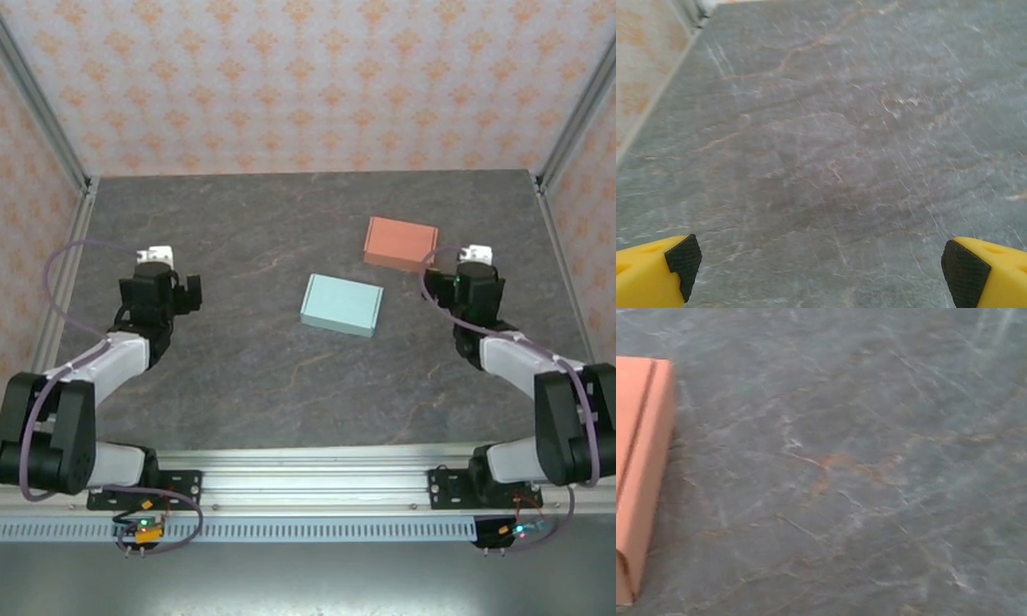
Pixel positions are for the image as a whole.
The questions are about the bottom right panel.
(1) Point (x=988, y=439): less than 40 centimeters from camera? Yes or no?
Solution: Yes
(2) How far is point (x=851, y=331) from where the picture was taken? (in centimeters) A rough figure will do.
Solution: Its depth is about 33 centimeters.
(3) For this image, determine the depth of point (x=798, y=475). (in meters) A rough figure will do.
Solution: Its depth is about 0.25 meters.
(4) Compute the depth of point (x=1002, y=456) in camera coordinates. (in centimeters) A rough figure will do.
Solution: It's roughly 28 centimeters from the lens.
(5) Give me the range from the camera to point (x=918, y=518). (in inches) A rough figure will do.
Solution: Around 10 inches.
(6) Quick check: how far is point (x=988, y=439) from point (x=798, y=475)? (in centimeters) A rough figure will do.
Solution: Around 10 centimeters, point to point.
